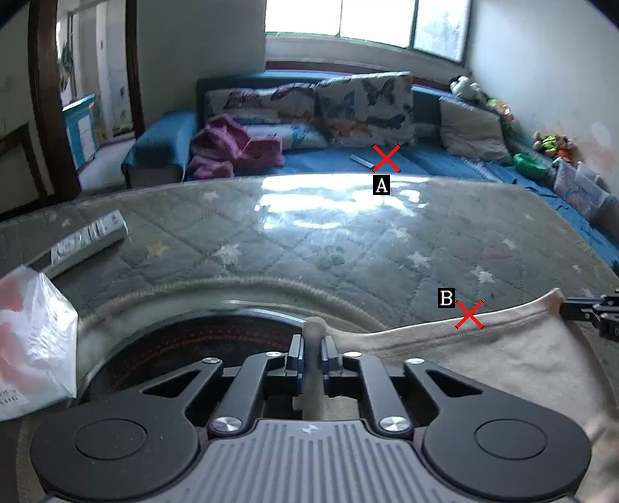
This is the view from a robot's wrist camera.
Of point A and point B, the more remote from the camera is point A.
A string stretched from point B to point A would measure 1359 mm.
